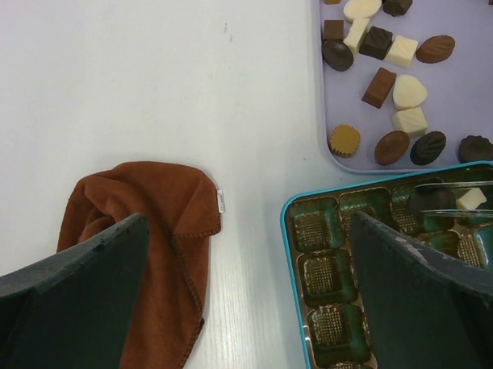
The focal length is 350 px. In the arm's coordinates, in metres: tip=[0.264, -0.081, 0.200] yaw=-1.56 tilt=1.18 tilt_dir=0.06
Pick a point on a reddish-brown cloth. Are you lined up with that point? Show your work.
Reddish-brown cloth: at (165, 191)
Going straight down, the gripper lands at: (274, 253)
Error right in the picture ~ -0.107 m
Error up in the picture ~ 0.061 m
Picture right, in the arm's axes = (cos(yaw), sin(yaw)) = (cos(-1.56), sin(-1.56)) = (0.011, -1.000)
Picture up, in the arm's axes = (-sin(yaw), cos(yaw)) = (1.000, 0.011)
Move = error right * picture right + error up * picture up = -0.107 * (0.011, -1.000) + 0.061 * (1.000, 0.011) = (0.060, 0.108) m
New position = tip + move = (0.264, -0.081) + (0.060, 0.108) = (0.324, 0.027) m
Length of the move = sqrt(0.060**2 + 0.108**2) = 0.124 m
Lined up (within 0.02 m)? 0.124 >= 0.02, so no
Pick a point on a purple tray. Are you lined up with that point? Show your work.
Purple tray: at (492, 86)
Going straight down, the gripper lands at: (274, 253)
Error right in the picture ~ 0.220 m
Error up in the picture ~ 0.156 m
Picture right, in the arm's axes = (cos(yaw), sin(yaw)) = (cos(-1.56), sin(-1.56)) = (0.011, -1.000)
Picture up, in the arm's axes = (-sin(yaw), cos(yaw)) = (1.000, 0.011)
Move = error right * picture right + error up * picture up = 0.220 * (0.011, -1.000) + 0.156 * (1.000, 0.011) = (0.158, -0.218) m
New position = tip + move = (0.264, -0.081) + (0.158, -0.218) = (0.422, -0.299) m
Length of the move = sqrt(0.158**2 + (-0.218)**2) = 0.269 m
Lined up (within 0.02 m)? 0.269 >= 0.02, so no
